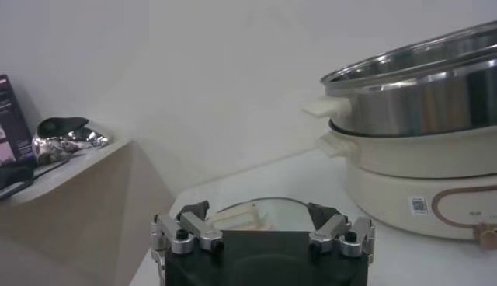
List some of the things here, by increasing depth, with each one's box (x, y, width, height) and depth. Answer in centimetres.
- stainless steel steamer pot: [321, 21, 176, 117]; 24.1 cm
- white electric cooker: [304, 22, 193, 227]; 26.8 cm
- black box: [0, 75, 35, 91]; 68.7 cm

